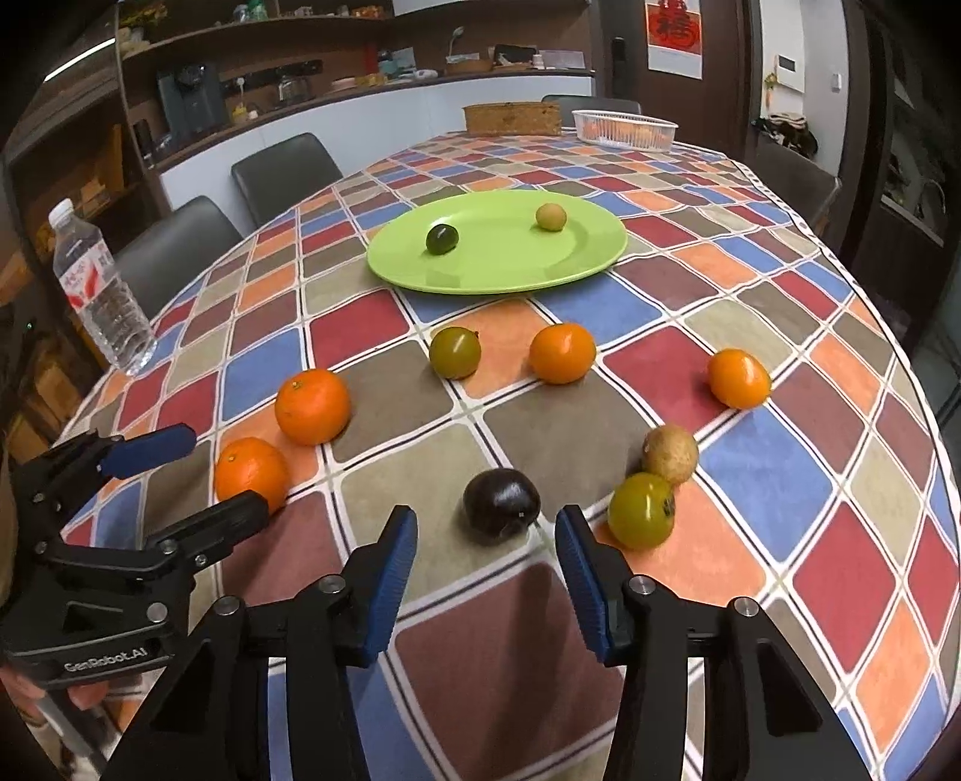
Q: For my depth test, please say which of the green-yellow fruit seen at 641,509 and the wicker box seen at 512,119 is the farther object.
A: The wicker box
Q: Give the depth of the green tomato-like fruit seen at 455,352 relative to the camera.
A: 185 mm
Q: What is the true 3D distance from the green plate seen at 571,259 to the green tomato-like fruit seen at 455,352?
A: 135 mm
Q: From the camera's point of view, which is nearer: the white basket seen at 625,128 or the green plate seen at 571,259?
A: The green plate
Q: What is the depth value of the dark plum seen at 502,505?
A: 128 mm
